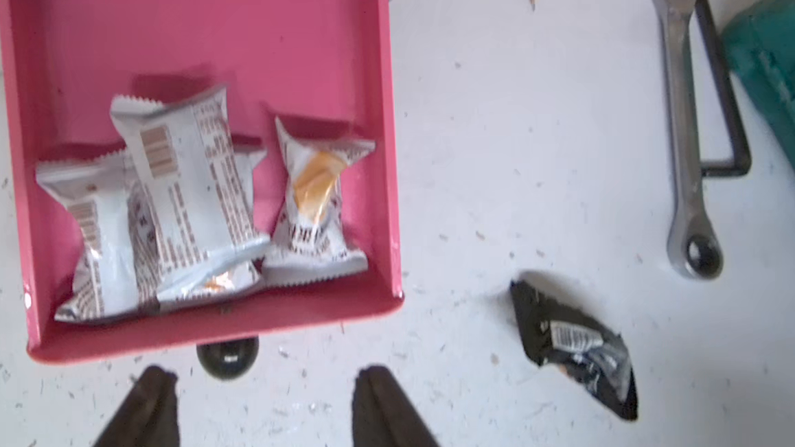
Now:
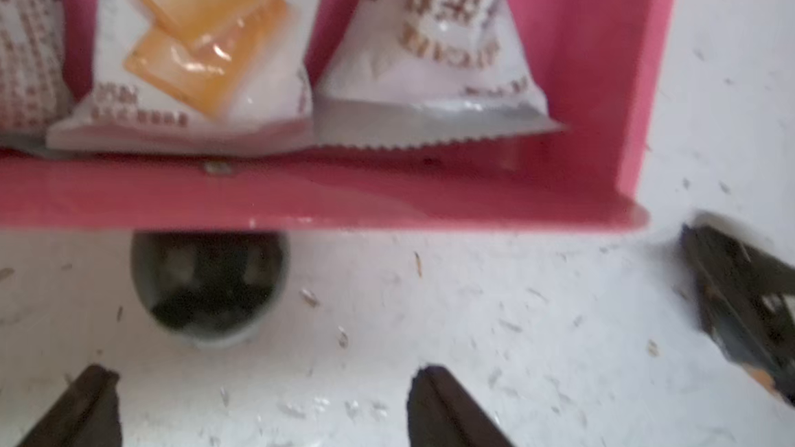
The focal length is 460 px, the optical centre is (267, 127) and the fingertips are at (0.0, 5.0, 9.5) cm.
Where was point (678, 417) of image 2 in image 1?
[515, 399]
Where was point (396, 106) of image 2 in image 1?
[295, 268]
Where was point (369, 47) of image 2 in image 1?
[278, 248]
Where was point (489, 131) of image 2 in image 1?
[341, 271]
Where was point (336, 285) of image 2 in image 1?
[297, 344]
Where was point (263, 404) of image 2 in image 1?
[265, 410]
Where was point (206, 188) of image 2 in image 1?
[221, 318]
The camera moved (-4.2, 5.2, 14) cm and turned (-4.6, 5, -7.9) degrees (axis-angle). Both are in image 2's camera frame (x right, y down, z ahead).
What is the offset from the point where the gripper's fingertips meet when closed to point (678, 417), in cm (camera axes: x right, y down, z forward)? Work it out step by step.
Match in image 1: (515, 399)
Lens distortion: small
Corrected for the turn = (515, 399) rotated by (4.6, -5, 7.9) degrees = (423, 368)
Disparity in x = 423 - 678 = -255 px
Pixels from centre = 423 - 267 = 156 px
Depth = (focal length * move right - pixels from centre * move ahead) / disparity = (460 * (-4.2) - 156 * 14) / (-255) = (-1932 - 2184) / (-255) = -4116 / (-255) = 16.1 cm
Right of the camera: about 14.4 cm
Down from the camera: about 9.6 cm
From the fingertips = (right, down, depth) - fingertips = (14.4, 9.6, 16.1) - (0.0, 5.0, 9.5) = (14.4, 4.6, 6.6) cm
Between the fingers? no
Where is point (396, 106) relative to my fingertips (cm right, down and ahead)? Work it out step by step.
Match in image 1: (295, 268)
Lens distortion: small
Corrected for the turn = (295, 268) rotated by (4.6, -5, 7.9) degrees = (238, 228)
Disparity in x = 238 - 396 = -158 px
Pixels from centre = 238 - 267 = -29 px
Depth = (focal length * move right - pixels from centre * move ahead) / disparity = (460 * (-4.2) - (-29) * 14) / (-158) = (-1932 - (-406)) / (-158) = -1526 / (-158) = 9.7 cm
Right of the camera = (x - centre x) * depth / focal length = (396 - 267) * 9.7 / 460 = 2.7 cm
Down from the camera = (y - centre y) * depth / focal length = (106 - 127) * 9.7 / 460 = -0.4 cm
From the fingertips = (right, down, depth) - fingertips = (2.7, -0.4, 9.7) - (0.0, 5.0, 9.5) = (2.7, -5.4, 0.2) cm
Between the fingers? no
